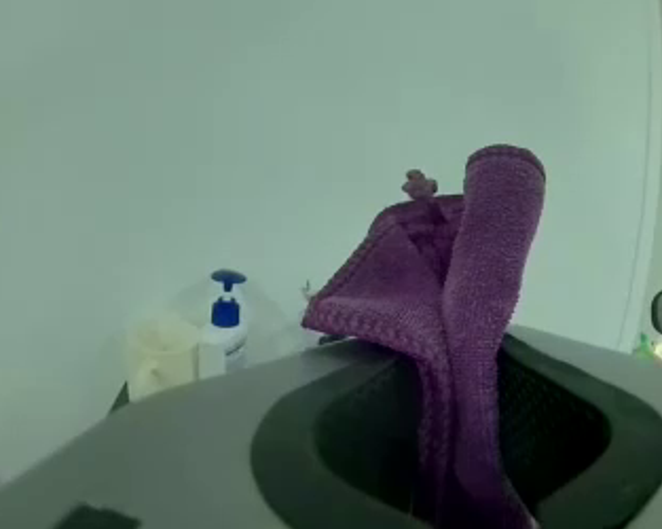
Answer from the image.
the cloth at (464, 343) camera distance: 8.2cm.
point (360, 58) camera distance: 37.4cm.
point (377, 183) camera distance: 42.8cm.
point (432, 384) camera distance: 8.6cm.
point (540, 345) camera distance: 7.7cm.
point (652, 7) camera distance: 41.3cm.
